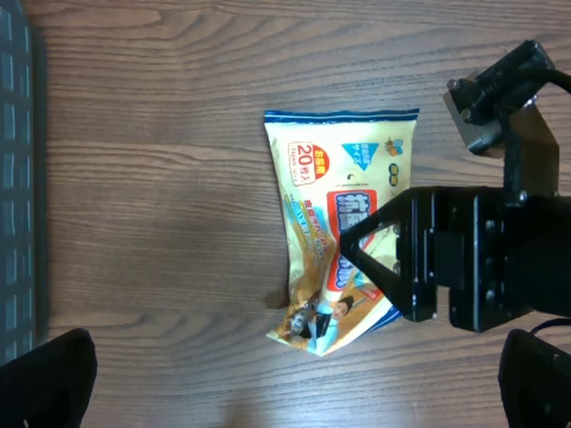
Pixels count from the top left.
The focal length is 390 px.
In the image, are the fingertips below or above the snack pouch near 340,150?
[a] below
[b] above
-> a
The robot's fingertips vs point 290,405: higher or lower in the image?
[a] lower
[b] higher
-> b
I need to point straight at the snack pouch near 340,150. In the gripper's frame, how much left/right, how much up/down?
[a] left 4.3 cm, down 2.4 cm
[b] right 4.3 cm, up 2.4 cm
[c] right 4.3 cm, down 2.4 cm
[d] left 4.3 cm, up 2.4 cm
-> c
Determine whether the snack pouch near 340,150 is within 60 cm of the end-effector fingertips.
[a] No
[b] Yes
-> b
